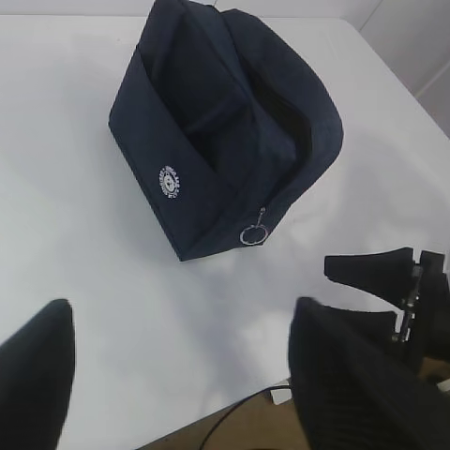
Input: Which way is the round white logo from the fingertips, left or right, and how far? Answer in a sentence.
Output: Seen from the wrist camera, the round white logo is offset from the fingertips by 1.1 cm left.
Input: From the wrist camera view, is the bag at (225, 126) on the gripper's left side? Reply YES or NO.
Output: NO
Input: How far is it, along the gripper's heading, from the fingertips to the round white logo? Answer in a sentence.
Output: Along where the gripper points, the separation between its tips and the round white logo is 35.8 cm.
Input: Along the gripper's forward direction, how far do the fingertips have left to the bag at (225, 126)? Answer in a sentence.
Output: Projected onto the approach axis, the distance from the fingertips to the bag at (225, 126) comes to 30.3 cm.
